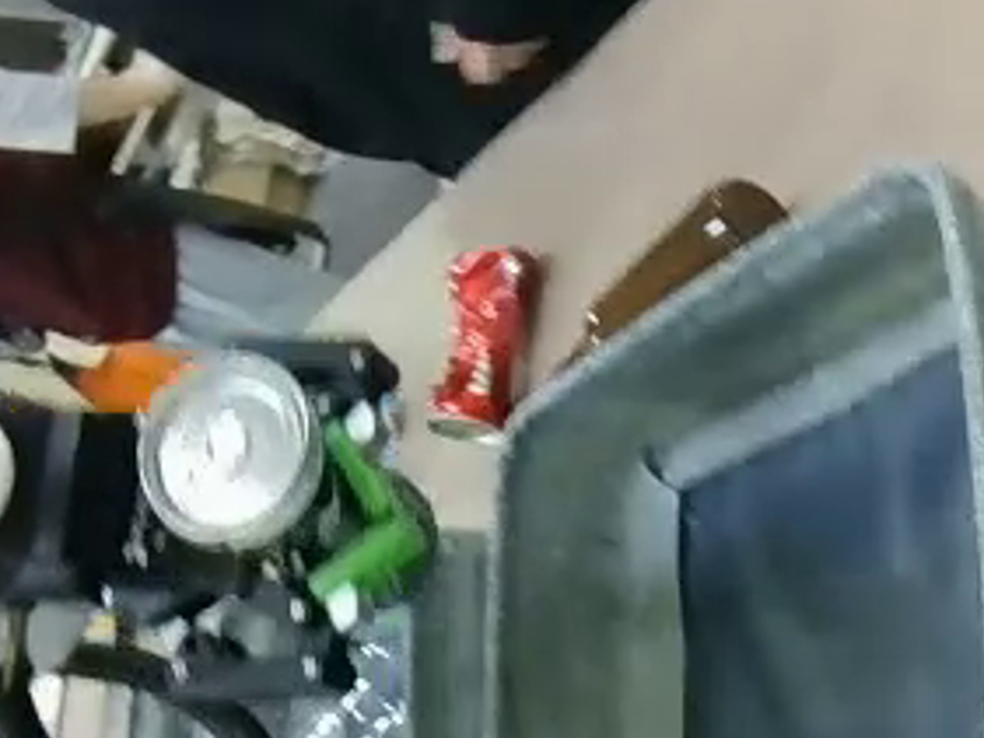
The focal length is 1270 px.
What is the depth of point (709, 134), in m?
0.680
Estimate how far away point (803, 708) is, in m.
0.510
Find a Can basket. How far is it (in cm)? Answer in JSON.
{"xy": [817, 578], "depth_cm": 51.9}
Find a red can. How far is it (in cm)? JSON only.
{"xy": [492, 341], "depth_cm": 79.1}
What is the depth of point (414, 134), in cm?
97.0
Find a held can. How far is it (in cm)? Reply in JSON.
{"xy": [229, 452], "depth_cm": 36.4}
